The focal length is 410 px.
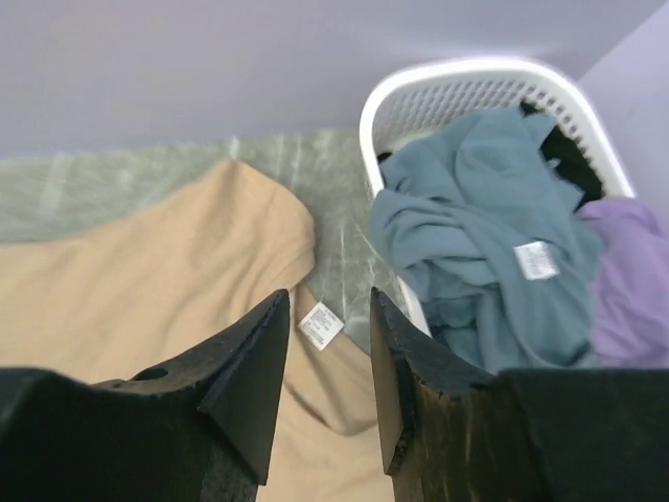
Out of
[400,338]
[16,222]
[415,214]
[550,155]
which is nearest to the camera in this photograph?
[400,338]

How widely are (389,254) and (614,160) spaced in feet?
0.837

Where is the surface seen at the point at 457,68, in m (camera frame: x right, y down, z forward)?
(0.102, -0.160, 0.363)

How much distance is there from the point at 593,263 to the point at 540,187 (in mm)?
75

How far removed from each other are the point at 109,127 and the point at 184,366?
337mm

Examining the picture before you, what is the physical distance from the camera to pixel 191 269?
1.180 ft

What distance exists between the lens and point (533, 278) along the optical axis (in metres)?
0.276

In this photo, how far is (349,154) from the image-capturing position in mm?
422

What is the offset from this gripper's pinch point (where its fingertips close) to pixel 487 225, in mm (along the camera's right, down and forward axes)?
(110, -35, 148)

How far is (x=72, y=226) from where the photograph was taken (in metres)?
0.349

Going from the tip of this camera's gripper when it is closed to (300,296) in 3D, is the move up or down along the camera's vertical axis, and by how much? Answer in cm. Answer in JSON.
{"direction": "down", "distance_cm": 2.5}

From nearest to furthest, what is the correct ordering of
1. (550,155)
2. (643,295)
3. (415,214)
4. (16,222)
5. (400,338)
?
(400,338) < (415,214) < (643,295) < (16,222) < (550,155)

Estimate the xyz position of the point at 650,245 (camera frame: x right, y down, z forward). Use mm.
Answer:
(246, -3, 325)

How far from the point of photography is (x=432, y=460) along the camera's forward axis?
60 mm

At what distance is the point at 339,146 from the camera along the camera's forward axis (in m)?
0.422

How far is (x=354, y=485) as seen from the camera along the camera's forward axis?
340 millimetres

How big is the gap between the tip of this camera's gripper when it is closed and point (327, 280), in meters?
0.233

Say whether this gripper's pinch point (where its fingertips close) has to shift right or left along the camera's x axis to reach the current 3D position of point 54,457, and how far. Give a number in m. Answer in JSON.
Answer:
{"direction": "left", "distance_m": 0.020}

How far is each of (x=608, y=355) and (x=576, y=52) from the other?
0.280 meters

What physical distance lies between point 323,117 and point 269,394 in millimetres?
337

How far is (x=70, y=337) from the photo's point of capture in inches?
12.85

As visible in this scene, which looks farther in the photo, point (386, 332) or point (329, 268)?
point (329, 268)

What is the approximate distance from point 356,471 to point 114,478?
0.340 m

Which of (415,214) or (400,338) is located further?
(415,214)

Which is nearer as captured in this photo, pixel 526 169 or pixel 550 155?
pixel 526 169

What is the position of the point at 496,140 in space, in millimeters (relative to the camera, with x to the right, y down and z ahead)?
(138, -97, 369)

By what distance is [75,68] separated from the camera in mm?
280
